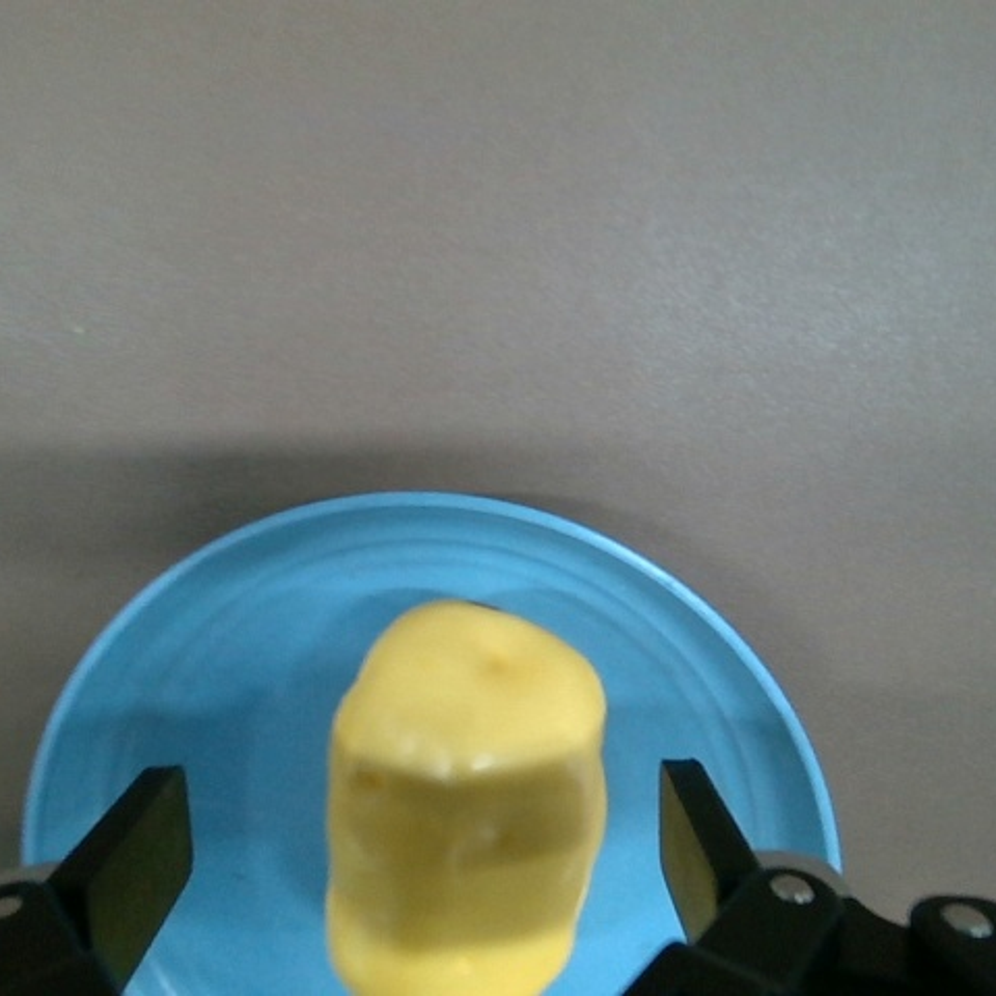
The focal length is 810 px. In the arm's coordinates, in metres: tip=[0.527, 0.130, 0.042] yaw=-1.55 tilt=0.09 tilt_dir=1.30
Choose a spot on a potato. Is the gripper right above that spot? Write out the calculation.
Potato: at (469, 810)
Where the gripper would land: (427, 793)
Error right in the picture ≈ 0.010 m
Error up in the picture ≈ 0.002 m
Picture right, in the arm's axes = (cos(yaw), sin(yaw)) = (cos(-1.55), sin(-1.55)) = (0.021, -1.000)
Picture up, in the arm's axes = (-sin(yaw), cos(yaw)) = (1.000, 0.021)
Move = error right × picture right + error up × picture up = 0.010 × (0.021, -1.000) + 0.002 × (1.000, 0.021) = (0.002, -0.010) m
Goal = tip + move = (0.527, 0.130) + (0.002, -0.010) = (0.529, 0.120) m
Distance to move = √(0.002² + (-0.010)²) = 0.010 m
Lined up (within 0.02 m)? 0.010 < 0.02, so yes
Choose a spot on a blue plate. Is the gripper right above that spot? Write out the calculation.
Blue plate: at (225, 665)
Where the gripper would land: (427, 793)
Error right in the picture ≈ -0.056 m
Error up in the picture ≈ 0.016 m
Picture right, in the arm's axes = (cos(yaw), sin(yaw)) = (cos(-1.55), sin(-1.55)) = (0.021, -1.000)
Picture up, in the arm's axes = (-sin(yaw), cos(yaw)) = (1.000, 0.021)
Move = error right × picture right + error up × picture up = -0.056 × (0.021, -1.000) + 0.016 × (1.000, 0.021) = (0.015, 0.056) m
Goal = tip + move = (0.527, 0.130) + (0.015, 0.056) = (0.542, 0.186) m
Distance to move = √(0.015² + 0.056²) = 0.058 m
Lined up (within 0.02 m)? 0.058 ≥ 0.02, so no
